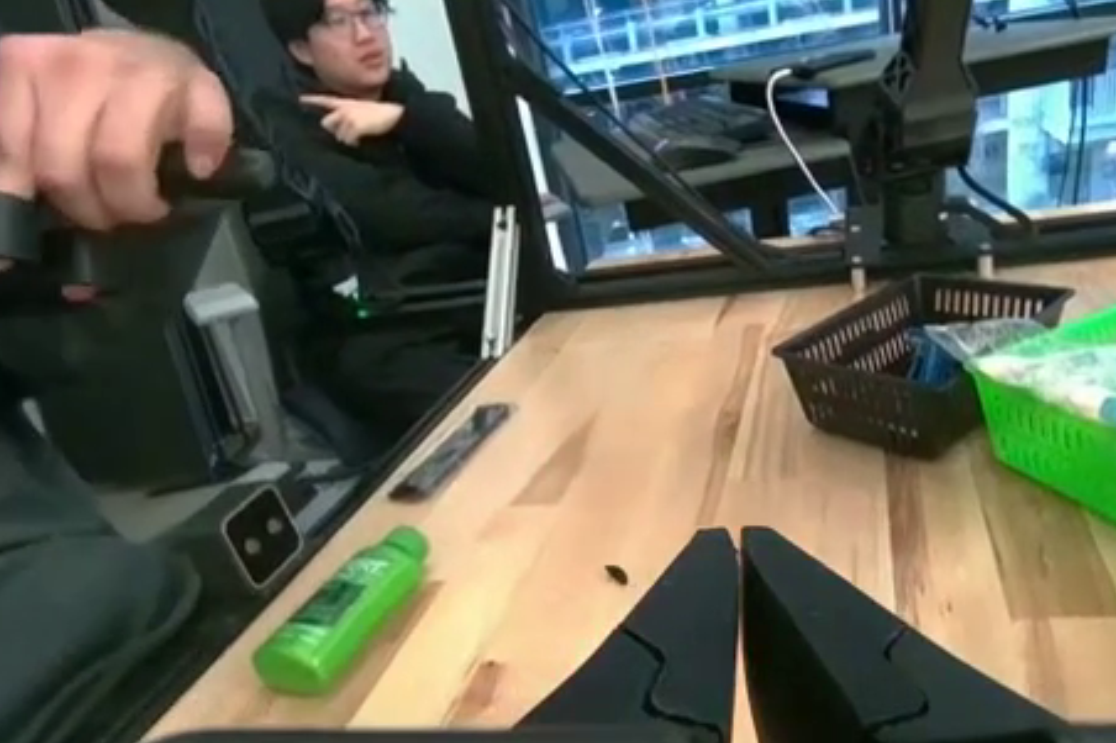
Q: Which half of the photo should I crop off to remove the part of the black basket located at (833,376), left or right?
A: Right
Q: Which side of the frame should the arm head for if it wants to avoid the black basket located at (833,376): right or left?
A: Left
